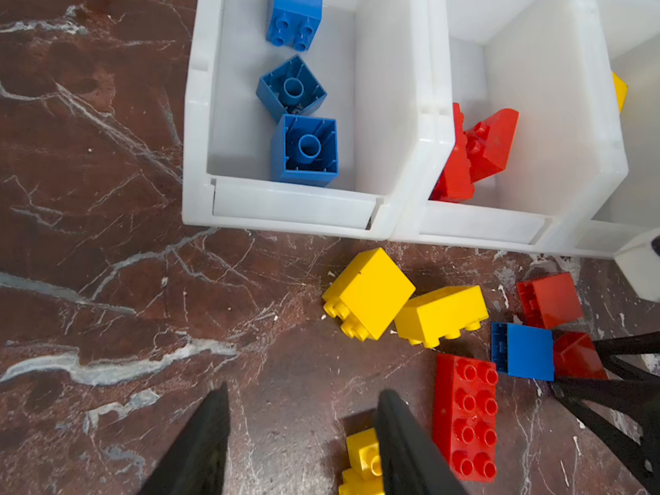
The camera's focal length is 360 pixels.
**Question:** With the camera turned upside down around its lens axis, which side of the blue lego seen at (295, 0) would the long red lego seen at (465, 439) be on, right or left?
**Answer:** left

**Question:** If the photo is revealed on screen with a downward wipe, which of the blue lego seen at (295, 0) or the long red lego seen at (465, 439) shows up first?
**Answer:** the blue lego

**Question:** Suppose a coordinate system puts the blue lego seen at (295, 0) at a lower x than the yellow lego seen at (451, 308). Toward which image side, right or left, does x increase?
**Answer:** right

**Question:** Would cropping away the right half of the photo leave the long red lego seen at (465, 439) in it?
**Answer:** no

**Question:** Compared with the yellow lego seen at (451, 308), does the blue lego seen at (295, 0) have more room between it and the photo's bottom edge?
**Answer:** yes

